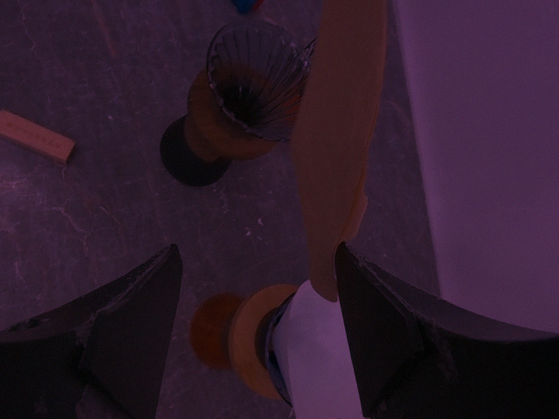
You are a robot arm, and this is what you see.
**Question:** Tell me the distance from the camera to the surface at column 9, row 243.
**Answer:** 362 millimeters.

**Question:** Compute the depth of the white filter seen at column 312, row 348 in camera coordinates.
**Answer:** 304 millimeters.

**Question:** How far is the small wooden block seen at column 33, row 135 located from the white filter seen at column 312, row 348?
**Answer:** 347 millimeters.

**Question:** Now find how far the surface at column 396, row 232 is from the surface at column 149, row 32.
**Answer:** 484 millimeters.

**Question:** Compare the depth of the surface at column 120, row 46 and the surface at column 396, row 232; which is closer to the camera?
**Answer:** The surface at column 120, row 46.

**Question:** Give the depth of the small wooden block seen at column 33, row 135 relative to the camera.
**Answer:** 379 millimeters.

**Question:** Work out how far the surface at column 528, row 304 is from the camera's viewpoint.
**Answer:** 589 millimeters.

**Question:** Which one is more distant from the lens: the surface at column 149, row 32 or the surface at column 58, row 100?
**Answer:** The surface at column 149, row 32.

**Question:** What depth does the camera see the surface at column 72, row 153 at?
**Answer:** 408 millimeters.

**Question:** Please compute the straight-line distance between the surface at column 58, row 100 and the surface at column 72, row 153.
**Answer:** 62 millimeters.

